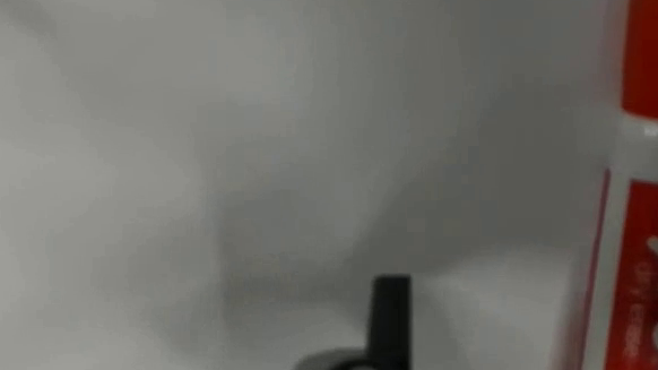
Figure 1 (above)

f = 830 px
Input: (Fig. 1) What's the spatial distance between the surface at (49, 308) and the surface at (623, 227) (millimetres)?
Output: 117
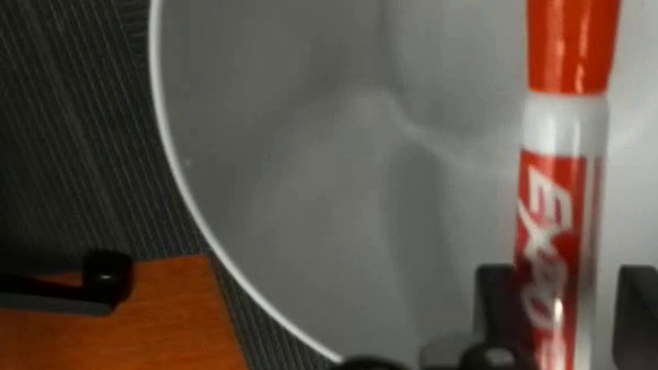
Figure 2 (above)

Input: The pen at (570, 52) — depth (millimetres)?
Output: 152
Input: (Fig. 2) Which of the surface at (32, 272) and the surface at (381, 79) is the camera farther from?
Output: surface at (32, 272)
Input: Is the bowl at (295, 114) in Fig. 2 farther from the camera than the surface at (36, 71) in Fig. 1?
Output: yep
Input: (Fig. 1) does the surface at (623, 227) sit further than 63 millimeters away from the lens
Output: yep
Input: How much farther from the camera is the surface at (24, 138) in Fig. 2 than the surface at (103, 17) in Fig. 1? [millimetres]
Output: 949
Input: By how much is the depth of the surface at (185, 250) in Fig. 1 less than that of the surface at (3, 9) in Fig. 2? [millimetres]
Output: 863
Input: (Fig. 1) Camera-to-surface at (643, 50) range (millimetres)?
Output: 148
